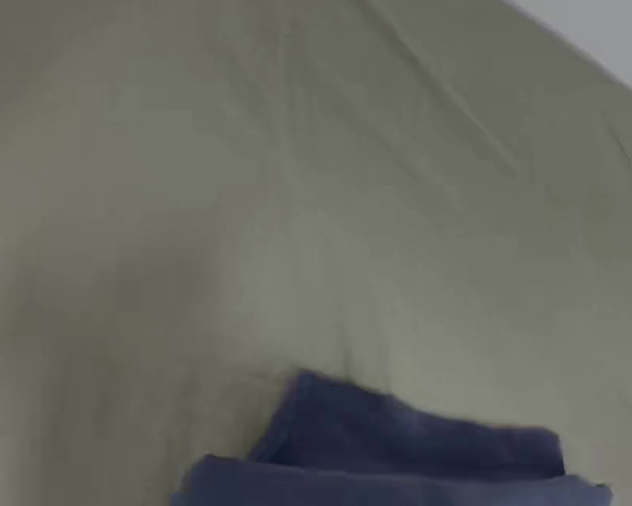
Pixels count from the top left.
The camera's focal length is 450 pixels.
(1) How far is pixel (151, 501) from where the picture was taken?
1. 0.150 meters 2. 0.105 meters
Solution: 1
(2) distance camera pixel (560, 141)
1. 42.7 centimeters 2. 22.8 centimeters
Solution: 1
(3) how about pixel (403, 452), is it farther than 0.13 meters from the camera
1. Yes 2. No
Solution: 1
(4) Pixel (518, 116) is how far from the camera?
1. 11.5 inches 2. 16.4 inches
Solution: 2
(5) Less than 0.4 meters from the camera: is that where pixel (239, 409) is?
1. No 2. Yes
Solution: 2
